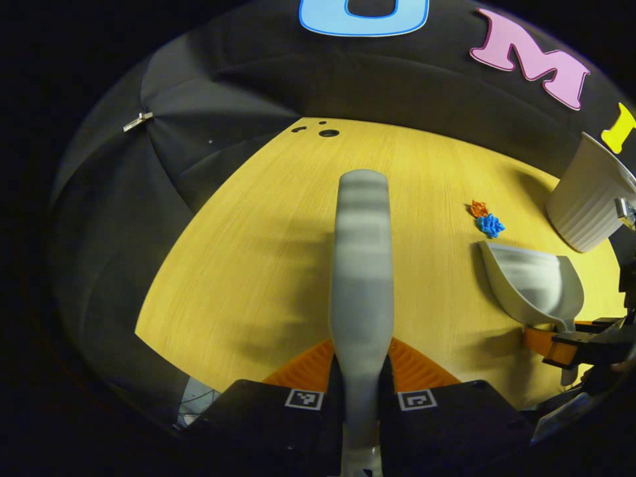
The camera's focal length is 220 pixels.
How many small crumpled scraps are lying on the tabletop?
There are two.

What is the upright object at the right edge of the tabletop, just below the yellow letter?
A white bin or cup-like container

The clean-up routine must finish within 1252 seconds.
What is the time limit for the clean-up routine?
1252 seconds

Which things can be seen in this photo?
A wooden tabletop, a white scoop like a dustpan, a white container, small orange and blue scraps, colourful letters on a dark backdrop, and a gripper holding a long pale grey object.

I need to know if the trash at column 486, row 220 is closer than 0.45 m to the camera. Return a boolean.
true

